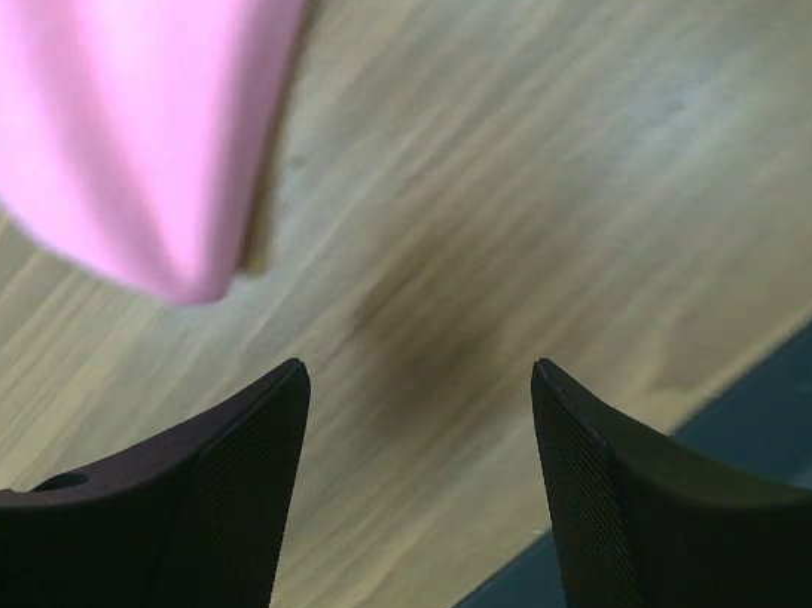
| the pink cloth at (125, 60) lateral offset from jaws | 3.1 in left. |
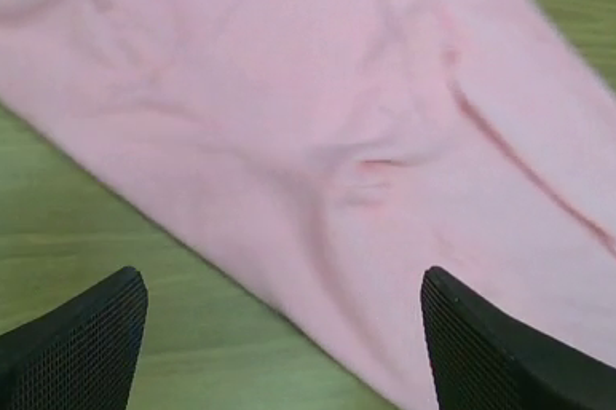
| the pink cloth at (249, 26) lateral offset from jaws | 0.9 in left. |
